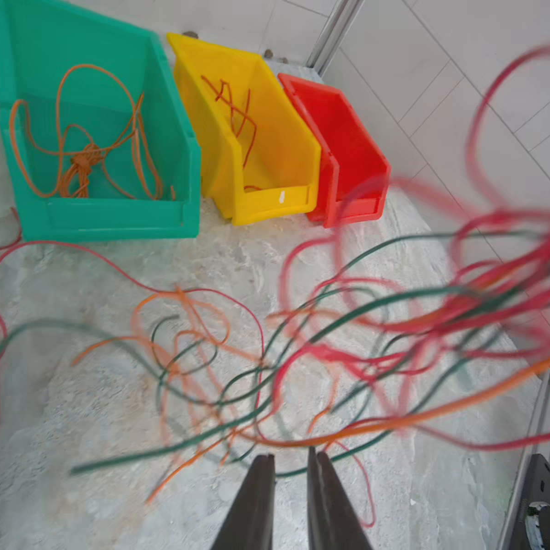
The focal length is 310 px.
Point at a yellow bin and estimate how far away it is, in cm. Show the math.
Pixel: (212, 67)
Edge pixels: (232, 49), (272, 217)
Size in pixels = √((272 − 232)² + (217 − 49)²) = 173 px
Actual size ≈ 18.4 cm
Depth = focal length × actual size / size in pixels = 310 × 18.4 / 173 = 33.0 cm
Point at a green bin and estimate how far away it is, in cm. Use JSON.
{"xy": [47, 35], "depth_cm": 24.9}
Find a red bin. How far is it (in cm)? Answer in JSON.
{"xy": [353, 159], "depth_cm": 43.7}
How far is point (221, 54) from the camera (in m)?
0.330
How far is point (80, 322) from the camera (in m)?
0.220
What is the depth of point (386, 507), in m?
0.275
